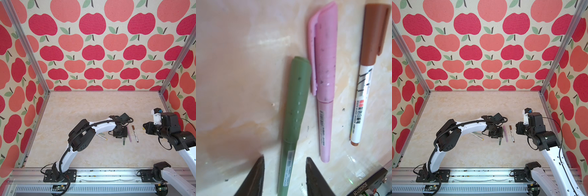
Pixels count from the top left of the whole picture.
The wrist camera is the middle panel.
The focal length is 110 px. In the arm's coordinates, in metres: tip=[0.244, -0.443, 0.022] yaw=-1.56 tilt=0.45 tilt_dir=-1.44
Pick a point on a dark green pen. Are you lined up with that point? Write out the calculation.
Dark green pen: at (297, 104)
Going straight down, the gripper lands at: (282, 160)
Offset right in the image: about 0.011 m
Offset up in the image: about 0.050 m
Image right, in the arm's axes = (cos(yaw), sin(yaw)) = (cos(-1.56), sin(-1.56)) = (0.011, -1.000)
Image up, in the arm's axes = (-sin(yaw), cos(yaw)) = (1.000, 0.011)
Move = offset right * image right + offset up * image up = 0.011 * (0.011, -1.000) + 0.050 * (1.000, 0.011) = (0.050, -0.010) m
New position = tip + move = (0.244, -0.443) + (0.050, -0.010) = (0.294, -0.453) m
Distance to move = sqrt(0.050^2 + (-0.010)^2) = 0.051 m
Lined up (within 0.02 m)? 0.051 >= 0.02, so no
